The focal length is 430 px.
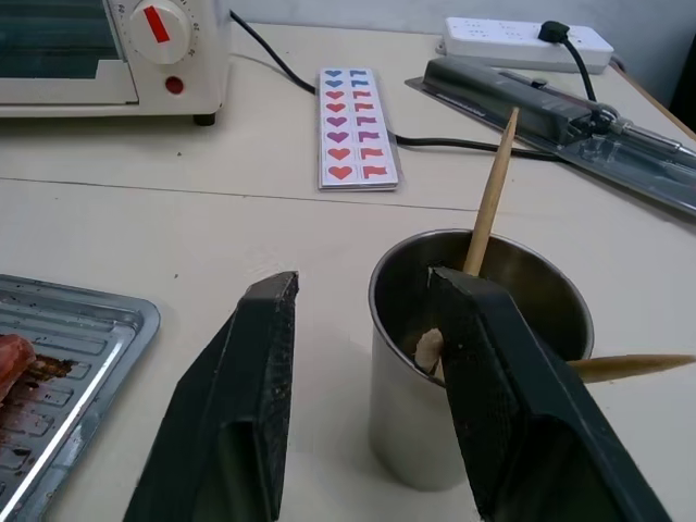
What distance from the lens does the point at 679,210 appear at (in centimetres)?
31.2

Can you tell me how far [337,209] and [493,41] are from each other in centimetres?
33.7

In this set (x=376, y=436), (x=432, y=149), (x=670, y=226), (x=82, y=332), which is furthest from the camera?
(x=432, y=149)

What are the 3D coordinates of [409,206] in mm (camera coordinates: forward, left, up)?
(308, -50, 39)

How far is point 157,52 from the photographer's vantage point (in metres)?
0.296

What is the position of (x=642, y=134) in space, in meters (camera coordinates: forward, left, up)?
(0.365, -0.263, 0.109)

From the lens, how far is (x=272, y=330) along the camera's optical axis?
0.231 feet

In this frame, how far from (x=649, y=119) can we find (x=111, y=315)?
51.2 cm

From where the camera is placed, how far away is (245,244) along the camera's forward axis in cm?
27.2

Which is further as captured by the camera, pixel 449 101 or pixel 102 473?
pixel 449 101

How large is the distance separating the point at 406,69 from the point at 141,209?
34.9cm

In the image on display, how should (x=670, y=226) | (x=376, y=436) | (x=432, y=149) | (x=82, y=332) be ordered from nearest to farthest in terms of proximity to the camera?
(x=376, y=436) < (x=82, y=332) < (x=670, y=226) < (x=432, y=149)

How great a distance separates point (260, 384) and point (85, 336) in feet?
0.601

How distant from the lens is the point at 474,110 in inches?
16.08

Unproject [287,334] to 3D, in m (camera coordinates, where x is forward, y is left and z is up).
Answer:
(0.081, 0.010, -0.014)

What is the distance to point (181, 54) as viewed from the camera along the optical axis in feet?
0.974

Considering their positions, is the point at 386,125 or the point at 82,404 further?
the point at 386,125

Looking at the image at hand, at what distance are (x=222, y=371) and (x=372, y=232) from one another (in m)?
0.229

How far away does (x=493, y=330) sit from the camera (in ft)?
0.222

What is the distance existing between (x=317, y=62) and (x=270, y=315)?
479 mm

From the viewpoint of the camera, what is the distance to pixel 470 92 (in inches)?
16.11

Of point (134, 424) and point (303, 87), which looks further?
point (303, 87)

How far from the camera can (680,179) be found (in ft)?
1.063
